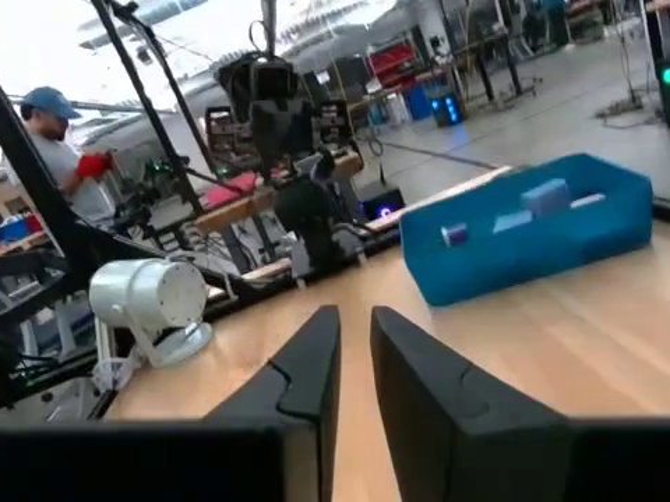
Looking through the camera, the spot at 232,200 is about 2.05 metres away.
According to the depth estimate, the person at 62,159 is 2.27 metres from the camera.
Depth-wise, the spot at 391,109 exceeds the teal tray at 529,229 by 5.20 metres.
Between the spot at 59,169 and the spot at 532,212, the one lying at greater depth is the spot at 59,169.
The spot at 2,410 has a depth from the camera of 0.77 metres.
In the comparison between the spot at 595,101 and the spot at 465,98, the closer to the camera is the spot at 595,101.
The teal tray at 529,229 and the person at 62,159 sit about 2.45 metres from each other.
